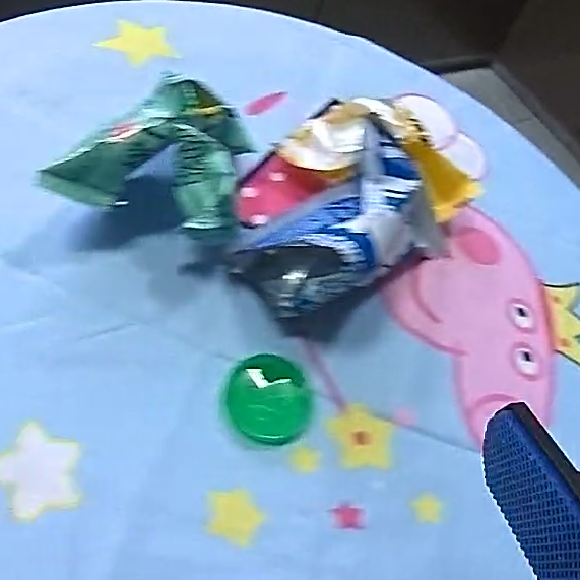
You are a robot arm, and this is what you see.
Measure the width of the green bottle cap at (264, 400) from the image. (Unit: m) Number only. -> 0.040
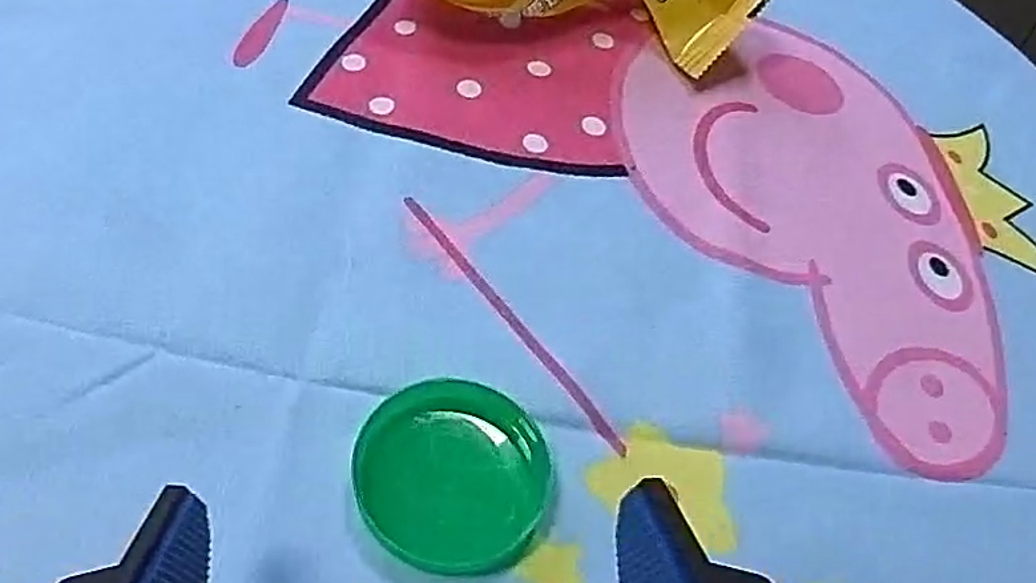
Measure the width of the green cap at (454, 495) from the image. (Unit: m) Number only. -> 0.039
